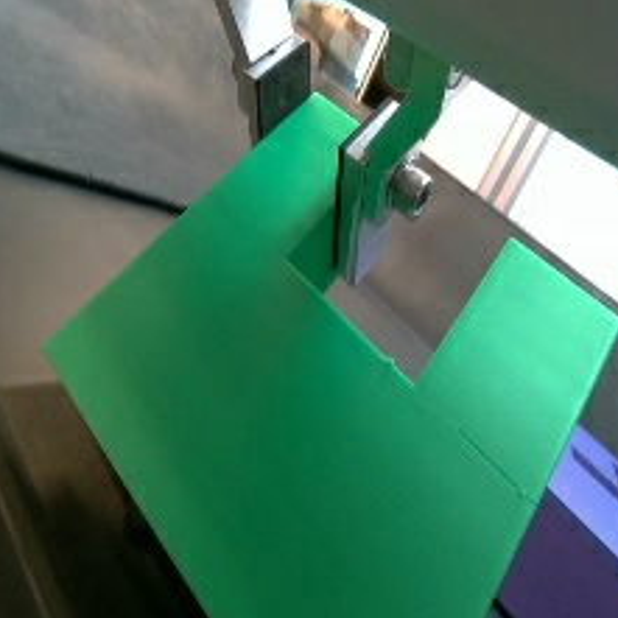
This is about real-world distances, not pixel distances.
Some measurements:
1. How far would I have to move to get from the spot at pixel (x=426, y=446) to the spot at pixel (x=267, y=501) in a straight line? Tell me briefly.
Close to 3.5cm.
2. Please report the distance between the lens and the spot at pixel (x=247, y=446). Tell me briefly.
Estimated at 9.4cm.
3. Could you estimate how far the spot at pixel (x=426, y=446) is from the camera? Tell me briefly.
Maybe 9.5cm.
4. Camera-wise, the spot at pixel (x=432, y=300) or the spot at pixel (x=311, y=499), which is closer? Tell me briefly.
That's the spot at pixel (x=311, y=499).
5. Depth to the spot at pixel (x=306, y=230), please. Tell me briefly.
It's about 11.9cm away.
